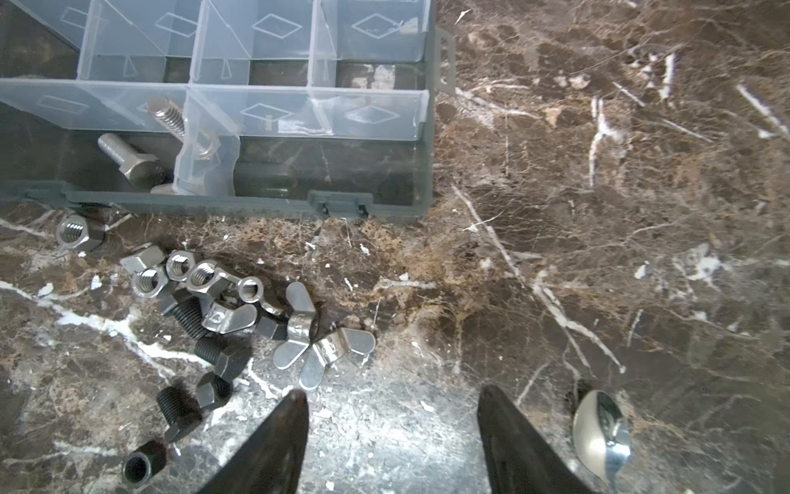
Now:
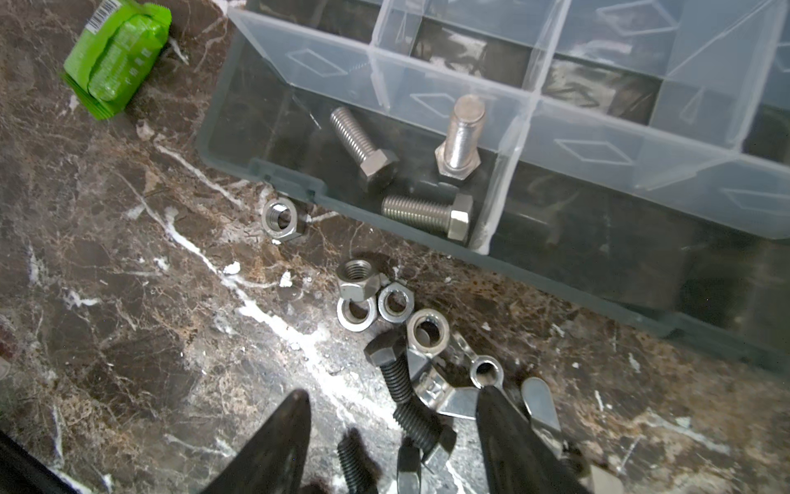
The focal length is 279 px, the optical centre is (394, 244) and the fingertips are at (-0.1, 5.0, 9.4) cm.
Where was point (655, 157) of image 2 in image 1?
[291, 104]
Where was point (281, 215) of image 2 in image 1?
[77, 230]
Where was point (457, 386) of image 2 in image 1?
[235, 308]
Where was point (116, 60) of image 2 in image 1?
out of view
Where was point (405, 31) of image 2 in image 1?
[139, 68]
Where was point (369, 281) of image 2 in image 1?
[146, 251]
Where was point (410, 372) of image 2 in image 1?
[202, 314]
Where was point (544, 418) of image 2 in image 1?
[302, 307]
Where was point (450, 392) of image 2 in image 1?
[229, 314]
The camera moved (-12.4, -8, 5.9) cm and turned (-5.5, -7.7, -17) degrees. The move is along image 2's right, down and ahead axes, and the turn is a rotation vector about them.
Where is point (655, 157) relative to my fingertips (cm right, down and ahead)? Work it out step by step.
In image 1: (291, 104)
Lens distortion: small
With the camera's turn undone = (291, 104) rotated by (5.5, 7.7, 17) degrees = (376, 54)
Parallax in x = 376 - 655 = -279 px
Pixels from centre = 376 - 394 = -18 px
Depth = (focal length · move right - pixels from centre · move ahead) / parallax = (279 · (-12.4) - (-18) · 5.9) / (-279) = (-3459.6 - (-106.2)) / (-279) = -3353.4 / (-279) = 12.0 cm
Right of the camera ≈ 11.3 cm
Down from the camera ≈ -3.5 cm
Offset = (right, down, depth) - fingertips = (11.3, -3.5, 12.0) - (-0.1, 5.0, 9.4) = (11.4, -8.5, 2.6) cm
Between the fingers? no
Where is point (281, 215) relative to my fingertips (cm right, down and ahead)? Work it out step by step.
In image 1: (77, 230)
Lens distortion: small
With the camera's turn undone = (77, 230) rotated by (5.5, 7.7, 17) degrees = (165, 129)
Parallax in x = 165 - 281 = -116 px
Pixels from centre = 165 - 394 = -229 px
Depth = (focal length · move right - pixels from centre · move ahead) / parallax = (279 · (-12.4) - (-229) · 5.9) / (-116) = (-3459.6 - (-1351.1)) / (-116) = -2108.5 / (-116) = 18.2 cm
Right of the camera = (x - centre x) · depth / focal length = (281 - 394) · 18.2 / 279 = -7.4 cm
Down from the camera = (y - centre y) · depth / focal length = (215 - 244) · 18.2 / 279 = -1.9 cm
Offset = (right, down, depth) - fingertips = (-7.4, -1.9, 18.2) - (-0.1, 5.0, 9.4) = (-7.3, -6.9, 8.8) cm
Between the fingers? no
